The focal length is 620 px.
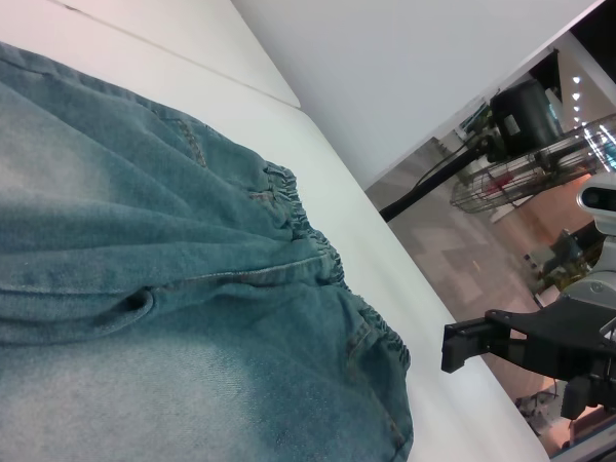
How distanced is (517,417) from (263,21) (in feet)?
2.220

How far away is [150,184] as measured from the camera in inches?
15.60

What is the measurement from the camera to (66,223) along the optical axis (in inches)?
12.02

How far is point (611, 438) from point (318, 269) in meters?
2.055

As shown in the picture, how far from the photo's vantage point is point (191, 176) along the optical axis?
441mm

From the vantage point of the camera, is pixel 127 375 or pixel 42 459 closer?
pixel 42 459

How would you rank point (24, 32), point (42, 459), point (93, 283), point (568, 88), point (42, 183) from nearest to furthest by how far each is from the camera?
point (42, 459), point (93, 283), point (42, 183), point (24, 32), point (568, 88)

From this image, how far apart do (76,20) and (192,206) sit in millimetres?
192

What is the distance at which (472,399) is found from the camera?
2.231 feet

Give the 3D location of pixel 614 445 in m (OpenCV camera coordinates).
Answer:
(1.011, 0.708, 2.088)

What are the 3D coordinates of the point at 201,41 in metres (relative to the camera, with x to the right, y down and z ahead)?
(-0.123, -0.219, 0.729)

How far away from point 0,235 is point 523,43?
754 millimetres

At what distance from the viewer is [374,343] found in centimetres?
49.7

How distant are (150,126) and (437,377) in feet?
1.261

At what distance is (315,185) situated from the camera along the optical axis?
0.724 meters

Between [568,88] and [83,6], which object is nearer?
[83,6]

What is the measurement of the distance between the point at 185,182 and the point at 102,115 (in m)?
0.070

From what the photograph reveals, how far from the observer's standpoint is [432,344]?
695 millimetres

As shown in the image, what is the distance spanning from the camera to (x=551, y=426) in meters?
2.234

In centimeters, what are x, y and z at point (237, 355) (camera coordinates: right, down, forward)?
(-4.1, 7.2, 36.1)

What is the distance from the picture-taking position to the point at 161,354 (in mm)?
312

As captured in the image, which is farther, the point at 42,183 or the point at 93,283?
the point at 42,183

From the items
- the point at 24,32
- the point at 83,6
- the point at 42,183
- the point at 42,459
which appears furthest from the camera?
the point at 83,6
